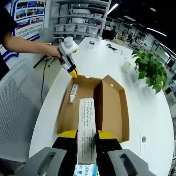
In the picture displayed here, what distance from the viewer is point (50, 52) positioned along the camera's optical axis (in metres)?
0.286

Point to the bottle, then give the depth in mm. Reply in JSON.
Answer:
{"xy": [73, 92], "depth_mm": 386}

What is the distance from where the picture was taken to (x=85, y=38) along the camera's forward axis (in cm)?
116.2

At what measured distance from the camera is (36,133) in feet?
0.808

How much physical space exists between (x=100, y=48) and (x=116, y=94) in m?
0.751

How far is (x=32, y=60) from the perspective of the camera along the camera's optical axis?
148.9 cm

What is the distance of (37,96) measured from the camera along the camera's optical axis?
330mm

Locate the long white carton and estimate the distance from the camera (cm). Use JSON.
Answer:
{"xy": [87, 128], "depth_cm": 10.0}

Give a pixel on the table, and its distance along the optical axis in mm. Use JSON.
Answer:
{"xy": [149, 117], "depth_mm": 394}

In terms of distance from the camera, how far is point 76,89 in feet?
1.324

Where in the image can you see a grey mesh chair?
[4, 113]

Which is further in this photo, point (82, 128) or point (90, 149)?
point (82, 128)

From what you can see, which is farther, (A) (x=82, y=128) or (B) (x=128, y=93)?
(B) (x=128, y=93)

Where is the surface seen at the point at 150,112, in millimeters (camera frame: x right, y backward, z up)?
(481, -425, -173)

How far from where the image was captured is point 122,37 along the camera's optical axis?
15.219 ft

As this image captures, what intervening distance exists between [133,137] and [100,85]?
345mm

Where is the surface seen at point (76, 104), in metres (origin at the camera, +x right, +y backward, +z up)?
(-0.057, -0.377, -0.081)

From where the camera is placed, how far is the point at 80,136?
0.298 ft

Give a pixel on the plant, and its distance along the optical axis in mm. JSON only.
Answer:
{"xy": [150, 69], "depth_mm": 391}

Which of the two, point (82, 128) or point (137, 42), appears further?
point (137, 42)

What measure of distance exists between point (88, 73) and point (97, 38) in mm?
1154

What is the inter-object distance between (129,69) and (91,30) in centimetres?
177.0

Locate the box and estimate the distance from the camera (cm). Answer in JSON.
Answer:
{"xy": [92, 106], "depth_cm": 12.3}
